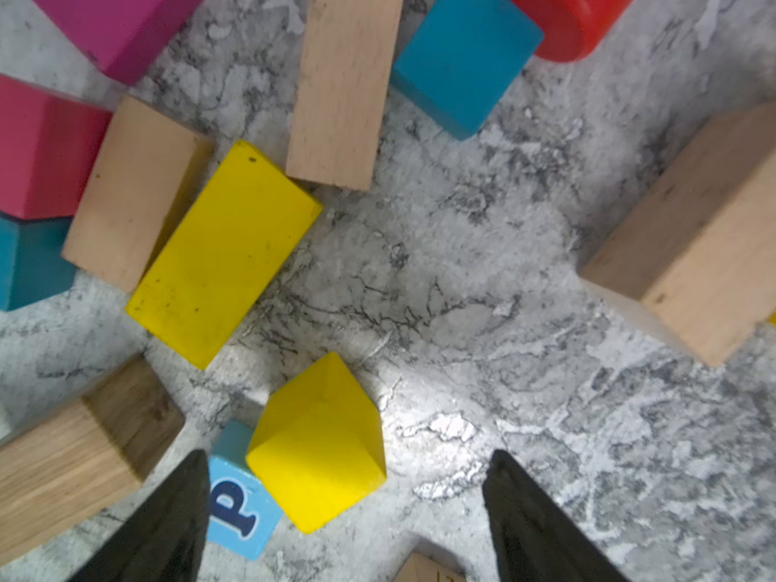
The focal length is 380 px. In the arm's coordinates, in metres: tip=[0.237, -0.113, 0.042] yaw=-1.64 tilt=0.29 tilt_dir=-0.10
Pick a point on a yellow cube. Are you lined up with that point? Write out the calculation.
Yellow cube: pixel (316, 443)
Spot straight below the gripper: (340, 450)
Offset right in the picture ≈ -0.007 m
Offset up in the picture ≈ 0.002 m
Picture right, in the arm's axes = (cos(yaw), sin(yaw)) = (cos(-1.64), sin(-1.64)) = (-0.069, -0.998)
Picture up, in the arm's axes = (-sin(yaw), cos(yaw)) = (0.998, -0.069)
Move = offset right * picture right + offset up * picture up = -0.007 * (-0.069, -0.998) + 0.002 * (0.998, -0.069) = (0.002, 0.007) m
Goal = tip + move = (0.237, -0.113) + (0.002, 0.007) = (0.239, -0.106) m
Length of the move = sqrt(0.002^2 + 0.007^2) = 0.007 m
Lined up (within 0.02 m)? 0.007 < 0.02, so yes
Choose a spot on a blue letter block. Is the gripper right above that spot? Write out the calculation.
Blue letter block: pixel (239, 508)
Spot straight below the gripper: (340, 450)
Offset right in the picture ≈ -0.032 m
Offset up in the picture ≈ -0.027 m
Picture right, in the arm's axes = (cos(yaw), sin(yaw)) = (cos(-1.64), sin(-1.64)) = (-0.069, -0.998)
Picture up, in the arm's axes = (-sin(yaw), cos(yaw)) = (0.998, -0.069)
Move = offset right * picture right + offset up * picture up = -0.032 * (-0.069, -0.998) + (-0.027) * (0.998, -0.069) = (-0.025, 0.034) m
Goal = tip + move = (0.237, -0.113) + (-0.025, 0.034) = (0.212, -0.079) m
Length of the move = sqrt((-0.025)^2 + 0.034^2) = 0.042 m
Lined up (within 0.02 m)? 0.042 >= 0.02, so no
